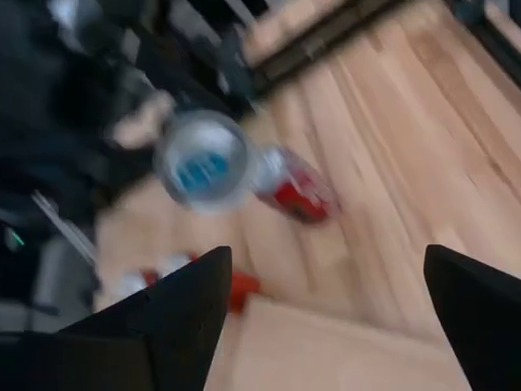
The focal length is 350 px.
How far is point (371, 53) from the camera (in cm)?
52.1
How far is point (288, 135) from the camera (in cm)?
54.6
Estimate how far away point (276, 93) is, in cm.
59.3
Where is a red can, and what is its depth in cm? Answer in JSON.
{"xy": [291, 188], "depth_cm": 36.8}
